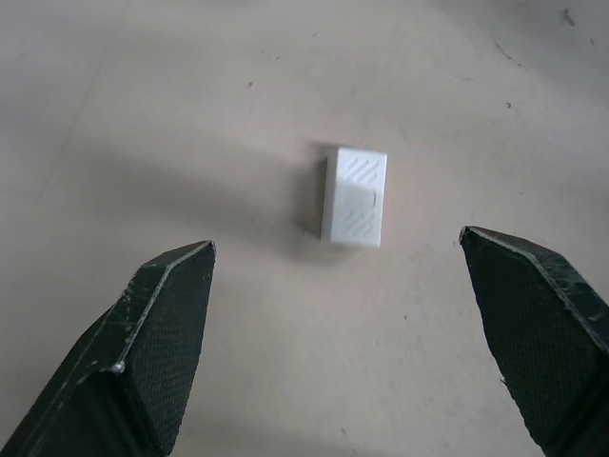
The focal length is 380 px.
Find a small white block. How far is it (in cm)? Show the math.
Location: (356, 170)
Opposite edges: (350, 243), (358, 150)
Span in pixels = sqrt((358 - 350)**2 + (243 - 150)**2) = 93 px
Physical span ~ 3.5 cm
Distance = focal length * physical span / span in pixels = 380 * 3.5 / 93 = 14.3 cm
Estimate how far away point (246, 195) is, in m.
0.146
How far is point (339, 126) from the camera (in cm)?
15.2
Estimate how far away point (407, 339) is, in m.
0.152
